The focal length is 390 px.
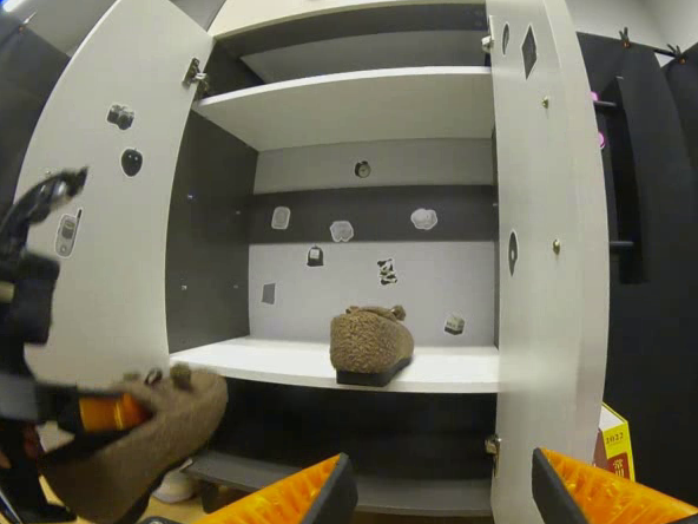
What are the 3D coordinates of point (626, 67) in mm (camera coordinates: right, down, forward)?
(761, -682, 742)

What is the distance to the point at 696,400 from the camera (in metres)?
0.564

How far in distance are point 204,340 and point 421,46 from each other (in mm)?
726

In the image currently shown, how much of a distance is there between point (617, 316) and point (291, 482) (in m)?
0.837

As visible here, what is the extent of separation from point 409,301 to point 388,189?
0.257 m

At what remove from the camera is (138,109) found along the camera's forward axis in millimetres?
425

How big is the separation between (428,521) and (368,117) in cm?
83.5

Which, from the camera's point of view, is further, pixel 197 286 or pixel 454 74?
pixel 197 286

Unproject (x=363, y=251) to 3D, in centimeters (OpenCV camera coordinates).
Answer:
(2.9, -2.2, 74.7)

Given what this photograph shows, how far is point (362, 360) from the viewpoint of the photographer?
38.7cm

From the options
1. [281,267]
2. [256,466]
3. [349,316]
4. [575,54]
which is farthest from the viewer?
[281,267]

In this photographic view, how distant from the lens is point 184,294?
590mm

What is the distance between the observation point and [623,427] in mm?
341

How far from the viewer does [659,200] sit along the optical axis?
2.217 ft

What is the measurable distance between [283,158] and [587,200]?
2.458 ft

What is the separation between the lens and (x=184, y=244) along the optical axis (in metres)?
0.589

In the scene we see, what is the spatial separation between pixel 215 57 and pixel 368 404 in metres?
0.807

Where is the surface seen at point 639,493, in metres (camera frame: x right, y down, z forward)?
(0.086, 0.085, 0.070)

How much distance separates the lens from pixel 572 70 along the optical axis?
0.149 metres

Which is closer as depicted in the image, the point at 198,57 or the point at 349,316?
the point at 349,316

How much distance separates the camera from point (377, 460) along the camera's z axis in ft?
1.723

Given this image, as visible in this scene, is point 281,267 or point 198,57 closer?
point 198,57

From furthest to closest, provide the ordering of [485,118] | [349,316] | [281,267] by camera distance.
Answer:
[281,267]
[485,118]
[349,316]
